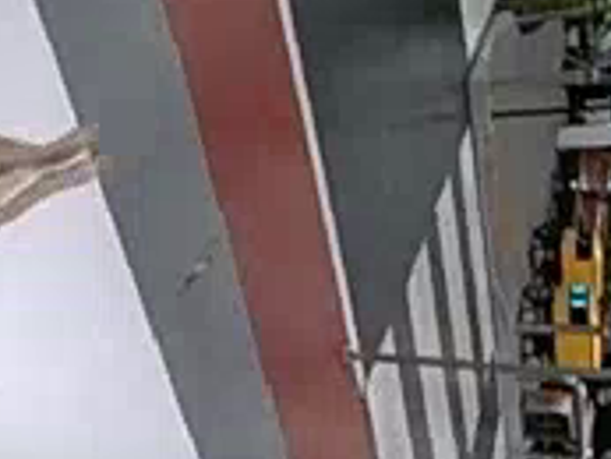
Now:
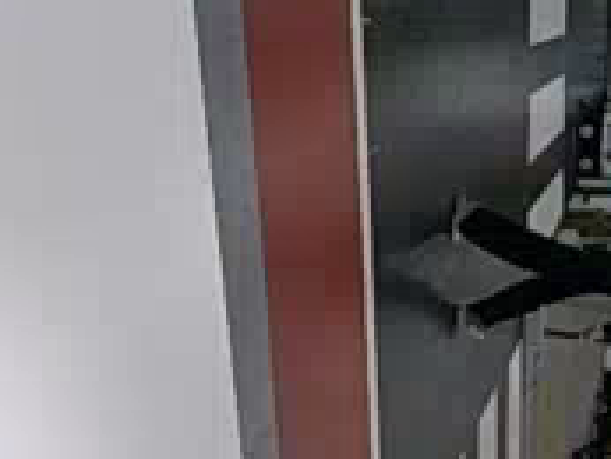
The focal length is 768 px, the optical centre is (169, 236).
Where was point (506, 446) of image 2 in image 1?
[467, 230]
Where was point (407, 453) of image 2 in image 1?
[368, 246]
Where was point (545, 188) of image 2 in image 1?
out of view
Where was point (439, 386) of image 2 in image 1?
[391, 179]
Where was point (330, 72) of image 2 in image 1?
out of view
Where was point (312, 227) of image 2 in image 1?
[230, 30]
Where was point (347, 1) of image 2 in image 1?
out of view
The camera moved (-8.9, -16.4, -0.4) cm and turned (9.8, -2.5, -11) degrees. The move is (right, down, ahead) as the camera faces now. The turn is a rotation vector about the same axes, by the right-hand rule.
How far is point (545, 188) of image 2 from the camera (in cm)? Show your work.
In image 1: out of view, so can't triangulate
Depth ≈ 667.3 cm
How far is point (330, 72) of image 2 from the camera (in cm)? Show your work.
In image 1: out of view, so can't triangulate
Depth ≈ 276.1 cm
